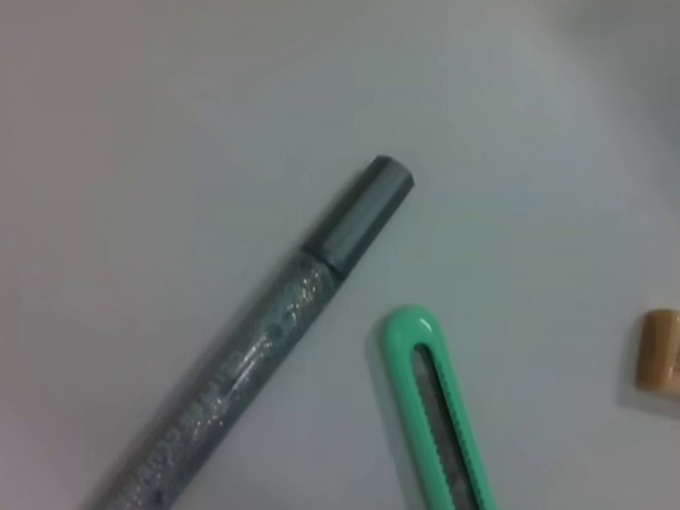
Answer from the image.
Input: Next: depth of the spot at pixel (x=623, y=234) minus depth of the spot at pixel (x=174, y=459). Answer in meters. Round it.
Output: By about 0.05 m.
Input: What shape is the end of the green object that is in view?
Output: Smooth and rounded
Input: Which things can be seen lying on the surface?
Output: A grey sparkly pen-like tube, a green utility knife and part of a tan object are in view.
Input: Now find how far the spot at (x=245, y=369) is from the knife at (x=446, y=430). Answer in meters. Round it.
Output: 0.06 m
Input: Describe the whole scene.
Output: A grey marker-like tube with a sparkly barrel lies diagonally on a plain, pale surface. A green utility knife with a dark slot lies near it, running off the bottom edge. Part of a small tan object shows at the right edge.
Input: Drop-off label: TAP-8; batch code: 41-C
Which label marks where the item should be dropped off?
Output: The item should be dropped off at TAP-8.
